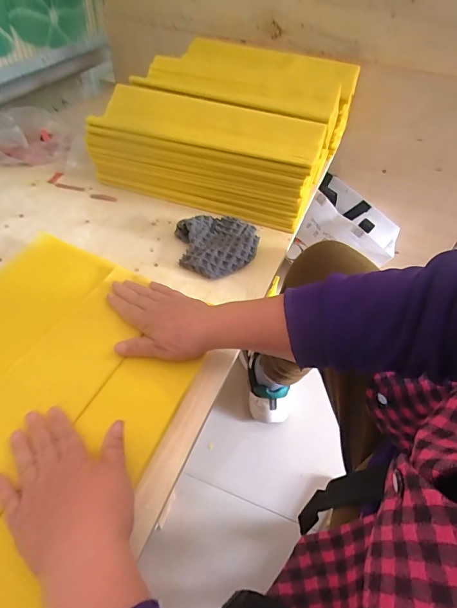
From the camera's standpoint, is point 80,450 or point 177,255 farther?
point 177,255

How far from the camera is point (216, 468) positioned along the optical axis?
0.741 metres

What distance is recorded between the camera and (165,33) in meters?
0.920

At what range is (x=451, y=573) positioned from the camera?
0.534 feet

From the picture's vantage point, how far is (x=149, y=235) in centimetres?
57.6

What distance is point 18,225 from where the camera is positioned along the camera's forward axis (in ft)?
1.900

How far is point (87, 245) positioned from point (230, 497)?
53.2cm

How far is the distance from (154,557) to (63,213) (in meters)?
0.608

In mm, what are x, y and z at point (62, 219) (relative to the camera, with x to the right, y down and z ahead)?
(-270, -137, 596)

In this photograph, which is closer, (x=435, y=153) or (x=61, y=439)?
(x=61, y=439)

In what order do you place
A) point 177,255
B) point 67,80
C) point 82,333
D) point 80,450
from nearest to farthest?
point 80,450
point 82,333
point 177,255
point 67,80

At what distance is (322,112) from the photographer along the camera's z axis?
66.5 centimetres

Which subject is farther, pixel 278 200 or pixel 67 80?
pixel 67 80

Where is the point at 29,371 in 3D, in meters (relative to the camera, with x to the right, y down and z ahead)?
(-0.213, 0.072, 0.394)

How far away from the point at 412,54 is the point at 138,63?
68.7 centimetres

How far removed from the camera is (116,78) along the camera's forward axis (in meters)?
1.047

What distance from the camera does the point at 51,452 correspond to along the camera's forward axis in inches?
12.61

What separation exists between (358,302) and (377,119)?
72.2 cm

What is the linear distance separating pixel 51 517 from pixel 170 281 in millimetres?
314

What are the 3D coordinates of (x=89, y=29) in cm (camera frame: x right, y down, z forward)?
(-35.2, -69.4, 92.8)

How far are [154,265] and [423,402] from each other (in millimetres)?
378

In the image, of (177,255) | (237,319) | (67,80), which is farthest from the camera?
(67,80)

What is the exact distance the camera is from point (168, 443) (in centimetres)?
36.8
